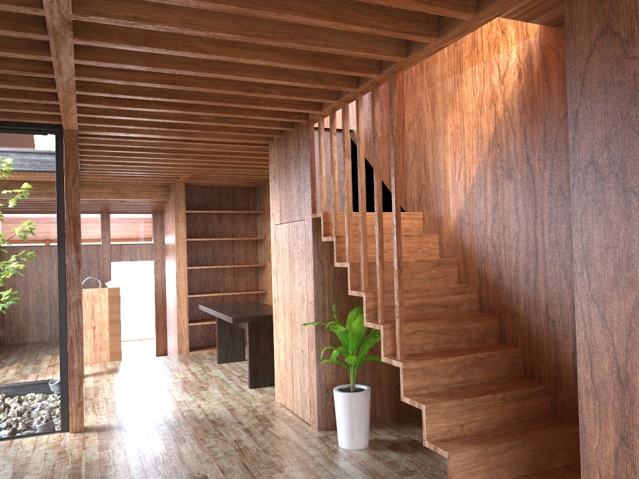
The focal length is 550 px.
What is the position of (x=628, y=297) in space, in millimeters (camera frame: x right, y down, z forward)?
(927, 169, 1713)

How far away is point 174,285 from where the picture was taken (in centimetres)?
747

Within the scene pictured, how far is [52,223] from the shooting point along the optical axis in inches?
357

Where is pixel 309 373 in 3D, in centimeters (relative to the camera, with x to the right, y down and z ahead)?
(-14, 98, 417)

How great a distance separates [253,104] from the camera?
367 cm

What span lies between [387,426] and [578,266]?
260 centimetres

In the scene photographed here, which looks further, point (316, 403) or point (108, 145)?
point (108, 145)

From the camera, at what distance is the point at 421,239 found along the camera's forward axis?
156 inches

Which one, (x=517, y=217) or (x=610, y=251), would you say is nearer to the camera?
(x=610, y=251)

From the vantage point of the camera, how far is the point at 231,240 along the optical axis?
7941 millimetres

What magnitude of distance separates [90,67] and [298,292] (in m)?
2.18

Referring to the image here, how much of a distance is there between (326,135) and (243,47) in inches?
97.2

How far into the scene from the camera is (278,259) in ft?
15.7

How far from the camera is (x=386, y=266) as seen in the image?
11.9 feet

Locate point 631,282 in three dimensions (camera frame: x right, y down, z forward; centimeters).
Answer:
(93, 12, 170)

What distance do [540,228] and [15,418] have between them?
15.3 feet

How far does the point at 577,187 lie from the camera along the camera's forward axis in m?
1.88

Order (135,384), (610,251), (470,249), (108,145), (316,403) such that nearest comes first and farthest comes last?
(610,251)
(470,249)
(316,403)
(108,145)
(135,384)

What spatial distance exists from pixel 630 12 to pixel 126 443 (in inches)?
152

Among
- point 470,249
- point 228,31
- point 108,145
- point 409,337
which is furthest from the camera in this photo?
point 108,145

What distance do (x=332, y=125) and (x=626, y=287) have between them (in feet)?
8.07

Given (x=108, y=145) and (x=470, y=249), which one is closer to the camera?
(x=470, y=249)

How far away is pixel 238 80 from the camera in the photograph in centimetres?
335
